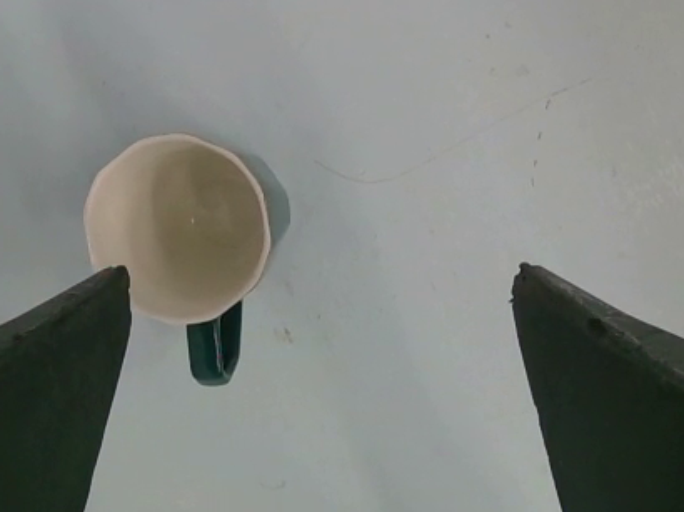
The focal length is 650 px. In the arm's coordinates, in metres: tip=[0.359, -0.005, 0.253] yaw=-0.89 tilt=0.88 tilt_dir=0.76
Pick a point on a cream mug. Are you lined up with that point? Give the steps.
Cream mug: pixel (177, 210)
Going straight down, the gripper lands at: (366, 230)
Offset right in the image ≈ -0.105 m
Offset up in the image ≈ 0.014 m
Image right, in the arm's axes = (cos(yaw), sin(yaw)) = (cos(-0.89), sin(-0.89)) = (0.629, -0.777)
Image up, in the arm's axes = (-sin(yaw), cos(yaw)) = (0.777, 0.629)
Move = offset right × image right + offset up × image up = -0.105 × (0.629, -0.777) + 0.014 × (0.777, 0.629) = (-0.055, 0.090) m
Target = tip + move = (0.359, -0.005) + (-0.055, 0.090) = (0.304, 0.085) m
Distance to move = √((-0.055)² + 0.090²) = 0.105 m
Lined up (within 0.02 m)? 0.105 ≥ 0.02, so no
